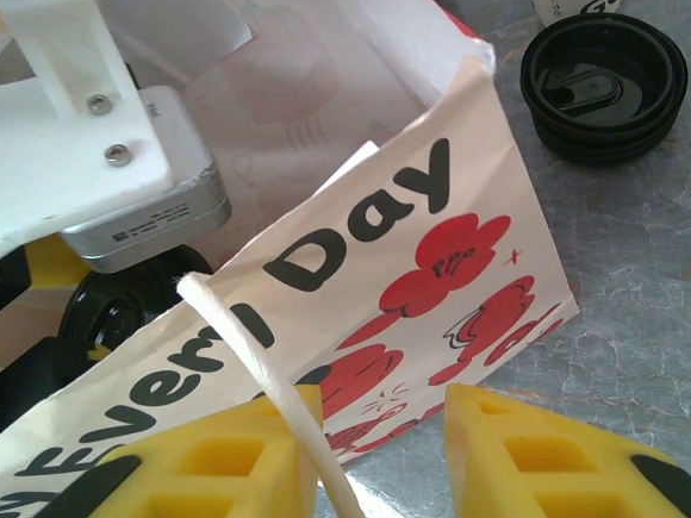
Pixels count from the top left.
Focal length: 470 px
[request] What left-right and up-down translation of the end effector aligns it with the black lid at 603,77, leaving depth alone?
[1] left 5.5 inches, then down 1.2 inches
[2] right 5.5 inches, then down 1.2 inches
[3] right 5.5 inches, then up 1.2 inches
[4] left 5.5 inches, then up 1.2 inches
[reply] 3
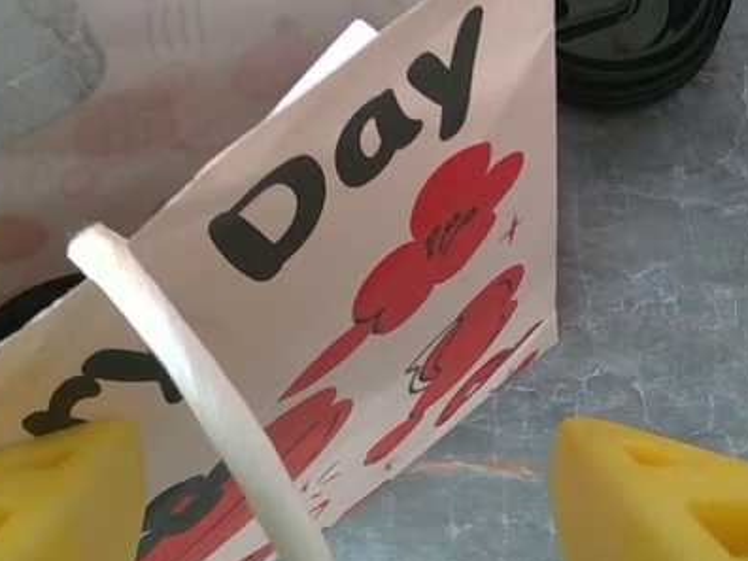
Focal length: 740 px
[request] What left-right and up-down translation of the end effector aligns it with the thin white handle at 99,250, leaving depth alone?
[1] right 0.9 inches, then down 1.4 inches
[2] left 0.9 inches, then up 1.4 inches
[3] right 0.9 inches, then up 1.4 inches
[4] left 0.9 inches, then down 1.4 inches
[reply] 2
